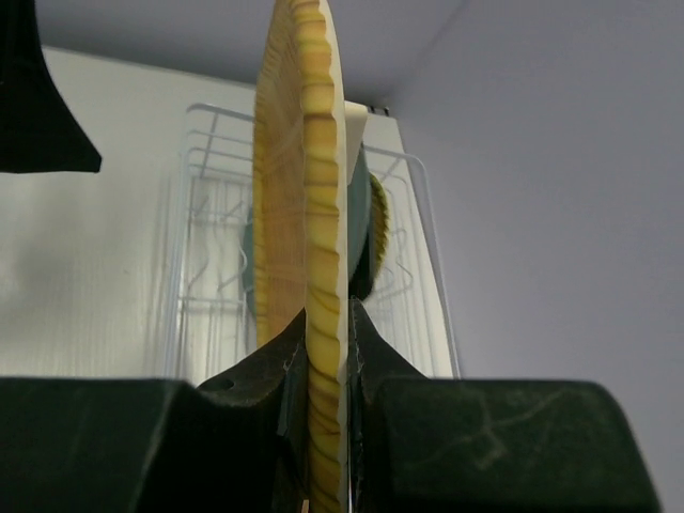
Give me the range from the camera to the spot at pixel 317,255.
3.7 inches
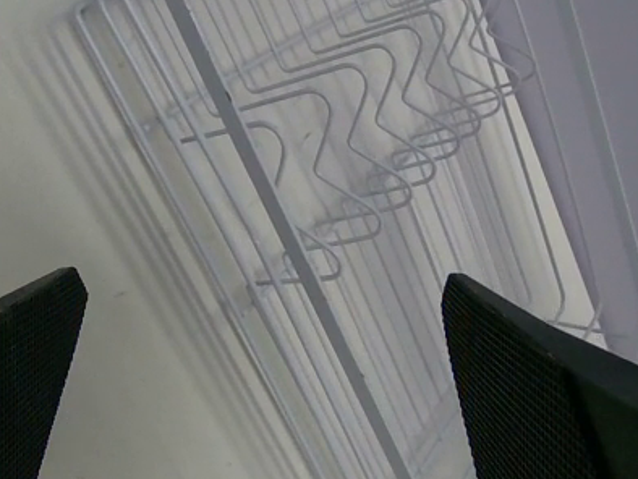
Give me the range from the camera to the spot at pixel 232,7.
14.1 inches
